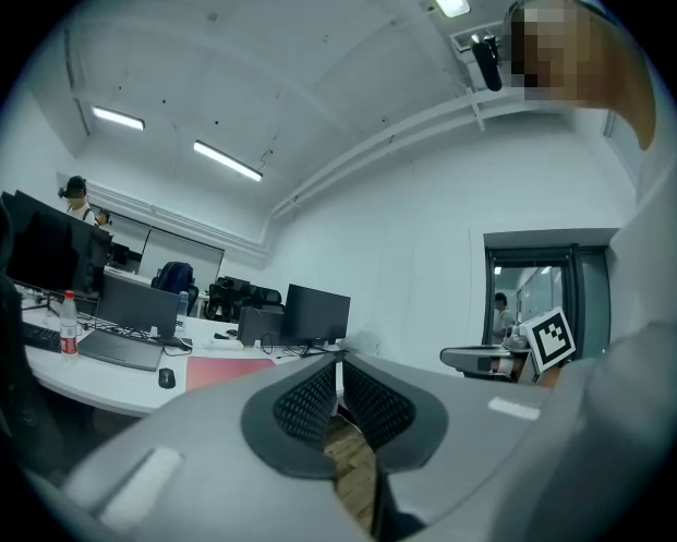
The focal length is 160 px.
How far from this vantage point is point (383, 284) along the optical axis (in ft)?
4.96

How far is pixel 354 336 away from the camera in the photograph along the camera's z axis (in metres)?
1.27

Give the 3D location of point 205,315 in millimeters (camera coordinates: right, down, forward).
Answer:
(-2418, 807, 2458)

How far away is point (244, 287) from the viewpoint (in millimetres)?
2219

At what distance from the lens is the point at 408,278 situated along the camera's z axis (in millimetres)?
1348

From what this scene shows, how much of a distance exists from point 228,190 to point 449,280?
4255 millimetres

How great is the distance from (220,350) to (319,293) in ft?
2.43

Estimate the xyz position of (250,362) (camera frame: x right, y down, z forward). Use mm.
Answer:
(-458, 474, 726)

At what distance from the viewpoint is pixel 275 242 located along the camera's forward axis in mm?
3869

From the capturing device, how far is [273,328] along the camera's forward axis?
1039 millimetres

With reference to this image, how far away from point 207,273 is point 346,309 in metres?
3.44

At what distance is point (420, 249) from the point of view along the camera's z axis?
4.385ft

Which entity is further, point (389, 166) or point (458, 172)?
point (389, 166)

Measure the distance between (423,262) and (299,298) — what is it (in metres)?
1.03

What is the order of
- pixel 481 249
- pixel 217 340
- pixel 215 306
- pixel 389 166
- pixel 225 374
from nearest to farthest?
pixel 225 374
pixel 217 340
pixel 481 249
pixel 389 166
pixel 215 306

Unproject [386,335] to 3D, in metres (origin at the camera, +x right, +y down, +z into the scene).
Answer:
(0.416, 0.560, 1.340)

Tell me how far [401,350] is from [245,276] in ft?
12.08

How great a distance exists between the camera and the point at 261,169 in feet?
8.68

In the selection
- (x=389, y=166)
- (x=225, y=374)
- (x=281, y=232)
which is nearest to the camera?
(x=225, y=374)

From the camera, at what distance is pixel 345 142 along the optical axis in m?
2.18

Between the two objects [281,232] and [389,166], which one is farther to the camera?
[281,232]

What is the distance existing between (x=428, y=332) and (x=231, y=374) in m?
1.26

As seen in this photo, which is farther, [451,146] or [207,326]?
[451,146]
